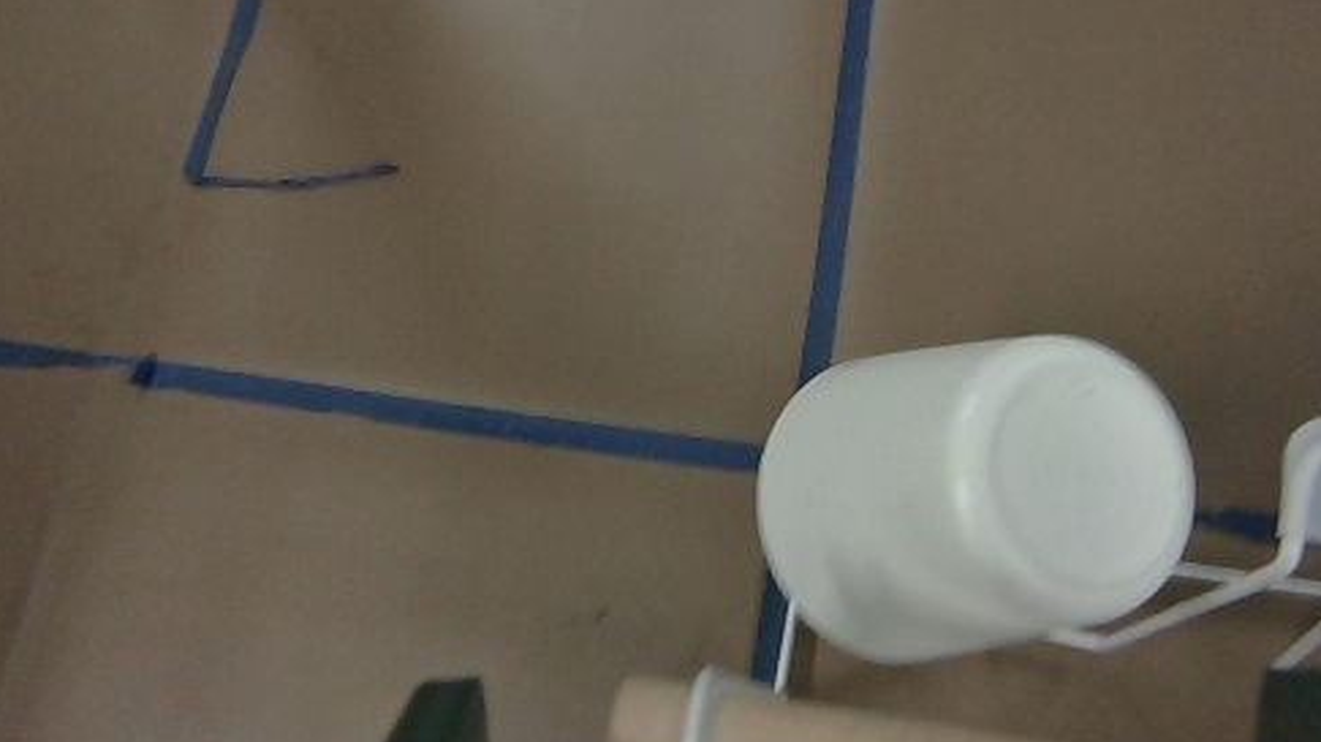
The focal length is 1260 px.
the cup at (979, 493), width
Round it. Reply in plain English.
About 6 centimetres.
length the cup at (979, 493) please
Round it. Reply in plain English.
10 centimetres.
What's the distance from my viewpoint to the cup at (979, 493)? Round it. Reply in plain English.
Approximately 25 centimetres.
